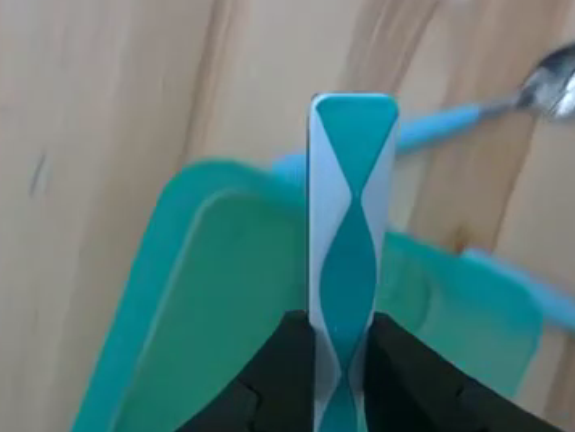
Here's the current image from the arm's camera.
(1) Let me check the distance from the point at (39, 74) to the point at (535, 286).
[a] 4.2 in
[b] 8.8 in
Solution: b
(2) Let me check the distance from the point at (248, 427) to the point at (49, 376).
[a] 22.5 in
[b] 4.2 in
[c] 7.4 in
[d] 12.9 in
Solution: c
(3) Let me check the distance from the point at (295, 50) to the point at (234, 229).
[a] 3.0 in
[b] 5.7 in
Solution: a
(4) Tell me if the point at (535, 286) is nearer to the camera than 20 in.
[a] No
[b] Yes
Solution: b
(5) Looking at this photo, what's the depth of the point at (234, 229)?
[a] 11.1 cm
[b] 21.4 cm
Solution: b
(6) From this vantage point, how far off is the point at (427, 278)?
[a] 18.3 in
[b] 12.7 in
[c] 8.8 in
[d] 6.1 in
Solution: c
